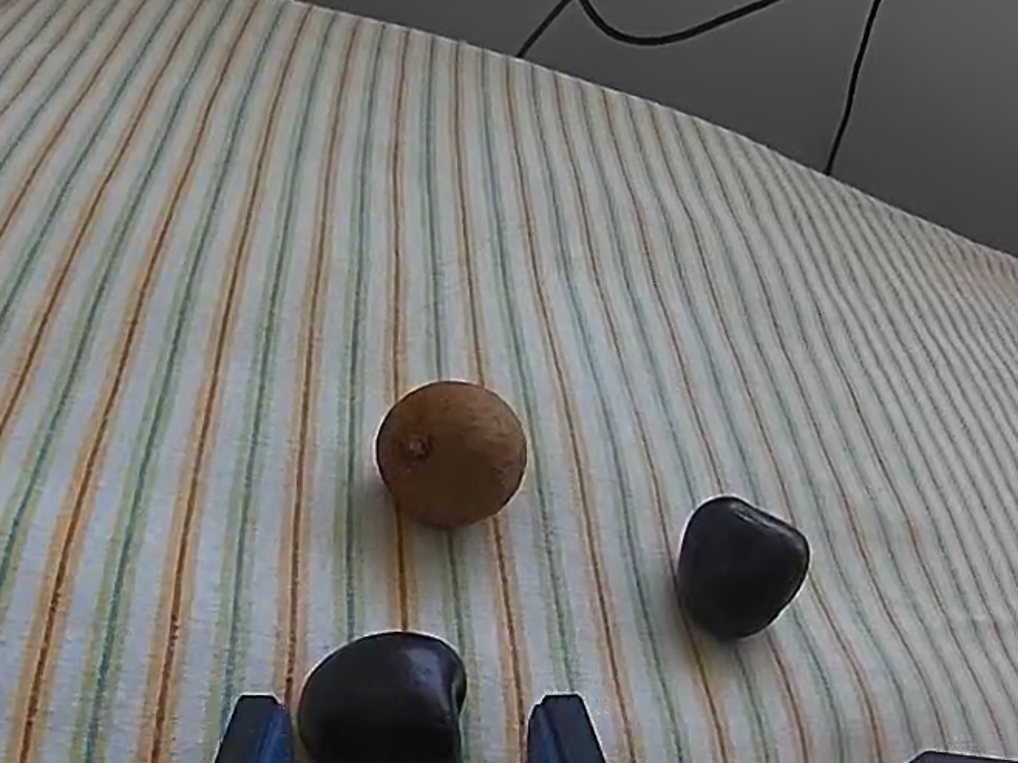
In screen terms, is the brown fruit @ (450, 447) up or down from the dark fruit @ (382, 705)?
up
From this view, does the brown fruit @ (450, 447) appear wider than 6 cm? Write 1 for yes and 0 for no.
0
